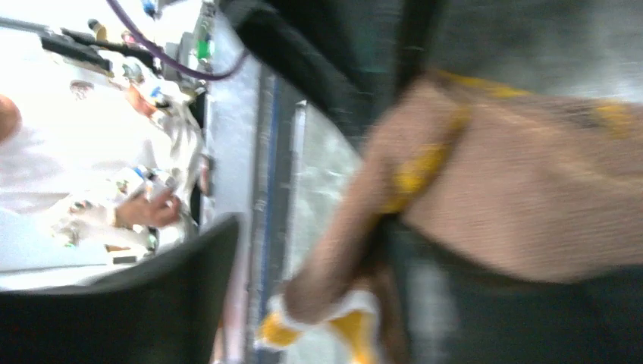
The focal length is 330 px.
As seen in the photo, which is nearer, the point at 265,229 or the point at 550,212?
the point at 550,212

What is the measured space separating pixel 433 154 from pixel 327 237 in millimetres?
49

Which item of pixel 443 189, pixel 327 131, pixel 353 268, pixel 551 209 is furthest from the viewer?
pixel 327 131

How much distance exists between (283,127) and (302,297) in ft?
0.598

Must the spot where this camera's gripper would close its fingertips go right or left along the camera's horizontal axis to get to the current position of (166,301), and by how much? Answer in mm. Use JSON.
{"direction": "left", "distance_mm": 24}

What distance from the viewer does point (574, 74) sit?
0.090 meters

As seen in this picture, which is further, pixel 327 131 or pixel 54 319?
pixel 327 131

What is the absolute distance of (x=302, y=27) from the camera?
0.336 ft

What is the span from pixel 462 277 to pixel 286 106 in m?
0.234

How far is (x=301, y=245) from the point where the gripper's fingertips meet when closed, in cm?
10.5

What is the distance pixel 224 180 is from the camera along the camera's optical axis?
49.1 cm

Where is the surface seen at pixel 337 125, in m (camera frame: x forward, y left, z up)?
(0.133, -0.004, 0.022)

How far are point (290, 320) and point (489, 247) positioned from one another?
0.084 meters

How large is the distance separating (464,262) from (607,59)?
2.53 inches

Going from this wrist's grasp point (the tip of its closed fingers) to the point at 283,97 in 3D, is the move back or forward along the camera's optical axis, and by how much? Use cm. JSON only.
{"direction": "forward", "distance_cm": 13.6}

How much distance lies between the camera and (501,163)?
8.9 cm

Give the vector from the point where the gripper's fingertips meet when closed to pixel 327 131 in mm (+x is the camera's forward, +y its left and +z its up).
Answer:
(68, -6, 51)

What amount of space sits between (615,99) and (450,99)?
0.129 ft

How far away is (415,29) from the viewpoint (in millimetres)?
95

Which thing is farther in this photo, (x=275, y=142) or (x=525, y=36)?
(x=275, y=142)

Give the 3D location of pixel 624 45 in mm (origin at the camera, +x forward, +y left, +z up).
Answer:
(81, -74, 34)

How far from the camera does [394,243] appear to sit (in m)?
0.101

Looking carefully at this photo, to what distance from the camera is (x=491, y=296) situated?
41 millimetres

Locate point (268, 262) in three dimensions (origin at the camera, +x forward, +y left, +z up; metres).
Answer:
(0.307, 0.055, -0.076)

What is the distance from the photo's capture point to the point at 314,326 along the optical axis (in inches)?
5.32

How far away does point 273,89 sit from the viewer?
305 millimetres

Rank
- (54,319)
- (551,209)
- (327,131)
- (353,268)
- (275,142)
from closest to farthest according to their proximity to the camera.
(54,319) < (551,209) < (353,268) < (327,131) < (275,142)
